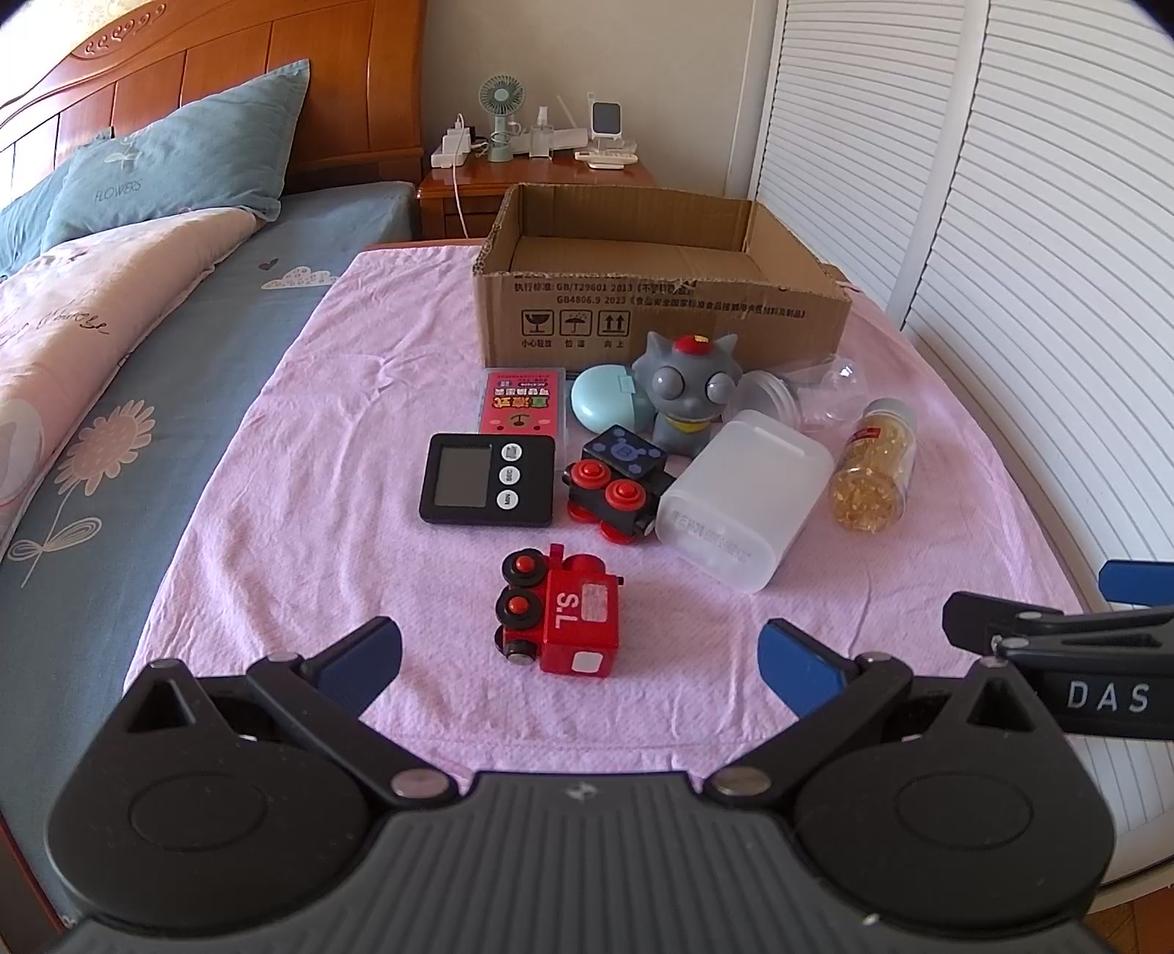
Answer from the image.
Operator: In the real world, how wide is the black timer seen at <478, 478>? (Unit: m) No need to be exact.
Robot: About 0.07 metres, judging by the image.
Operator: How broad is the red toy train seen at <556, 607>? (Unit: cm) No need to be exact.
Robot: Around 5 centimetres across.
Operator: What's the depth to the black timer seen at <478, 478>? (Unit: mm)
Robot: Maybe 282 millimetres.
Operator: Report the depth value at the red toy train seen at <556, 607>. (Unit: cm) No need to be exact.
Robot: Around 21 centimetres.
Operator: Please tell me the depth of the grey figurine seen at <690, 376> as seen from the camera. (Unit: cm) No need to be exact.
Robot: Approximately 28 centimetres.
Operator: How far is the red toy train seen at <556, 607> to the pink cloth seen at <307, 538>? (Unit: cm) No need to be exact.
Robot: Estimated: 15 centimetres.
